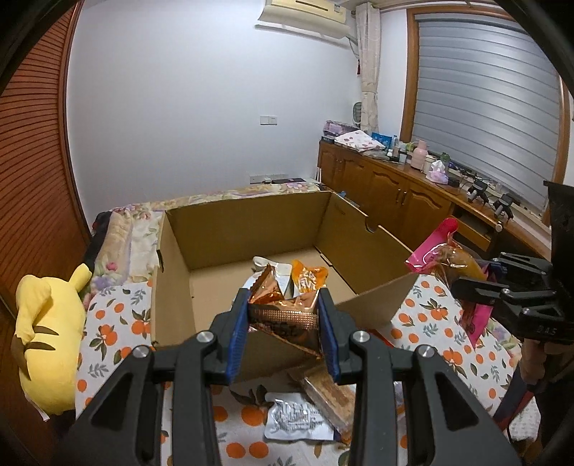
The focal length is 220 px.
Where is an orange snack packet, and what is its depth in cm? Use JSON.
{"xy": [308, 277], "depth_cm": 36.5}
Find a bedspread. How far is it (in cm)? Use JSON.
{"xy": [111, 333], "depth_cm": 23.5}
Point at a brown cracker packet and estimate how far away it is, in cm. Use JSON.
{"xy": [330, 390], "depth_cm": 19.3}
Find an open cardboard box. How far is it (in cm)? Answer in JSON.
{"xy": [250, 222], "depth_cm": 38.1}
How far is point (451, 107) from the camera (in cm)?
114.7
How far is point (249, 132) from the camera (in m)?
1.884
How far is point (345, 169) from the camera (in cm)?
194.6
